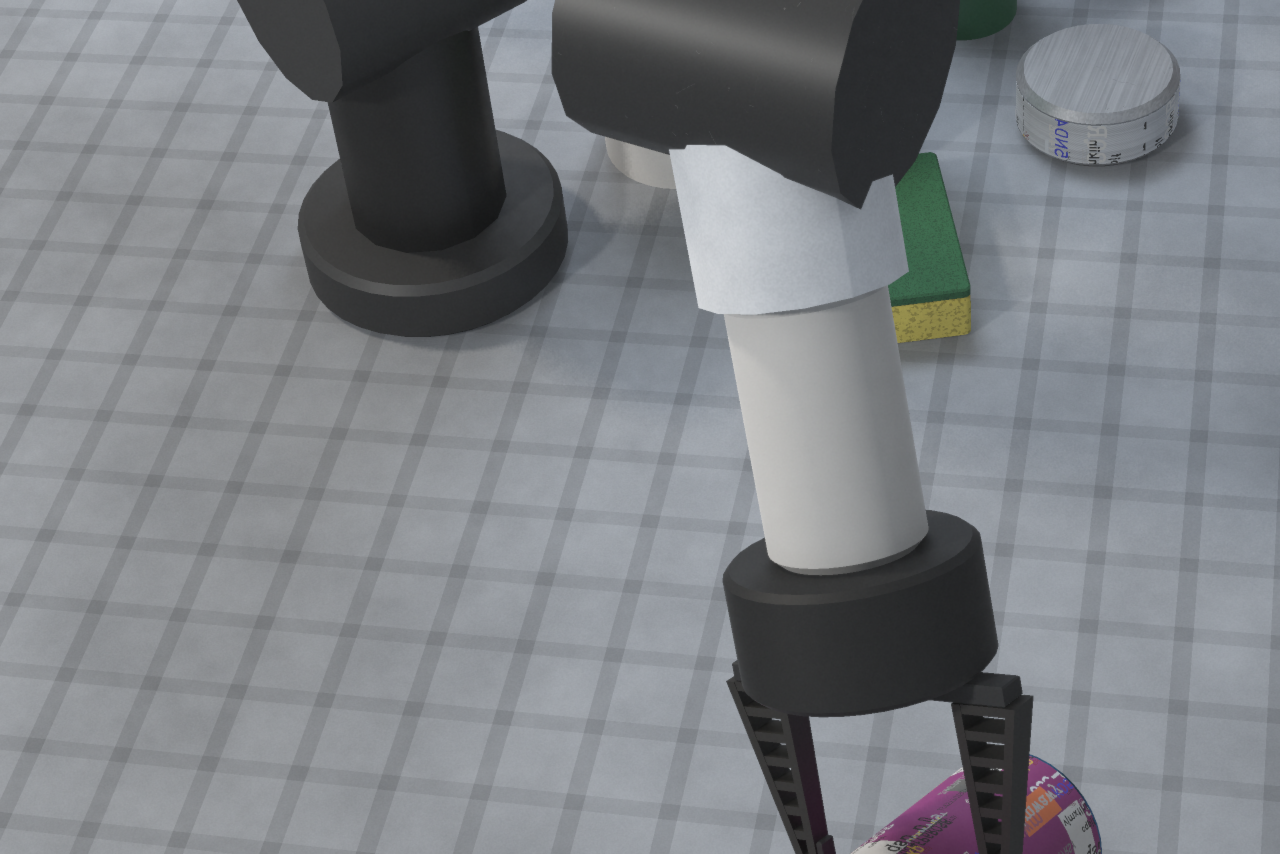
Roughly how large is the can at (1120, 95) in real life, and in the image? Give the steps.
Actual span ≈ 8.3 cm
Opposite edges: (1016, 95), (1179, 95)
Apparent span = 1179 − 1016 = 163 px
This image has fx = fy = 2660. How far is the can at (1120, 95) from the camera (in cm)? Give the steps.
Distance from the camera = focal length × actual span ÷ apparent span = 2660 × 8.3 ÷ 163 = 135.4 cm
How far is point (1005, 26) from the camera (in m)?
1.480
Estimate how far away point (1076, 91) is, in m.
1.377
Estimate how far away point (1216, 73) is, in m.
1.433
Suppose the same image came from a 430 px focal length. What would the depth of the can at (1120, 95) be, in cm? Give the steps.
Distance from the camera = focal length × actual span ÷ apparent span = 430 × 8.3 ÷ 163 = 21.9 cm
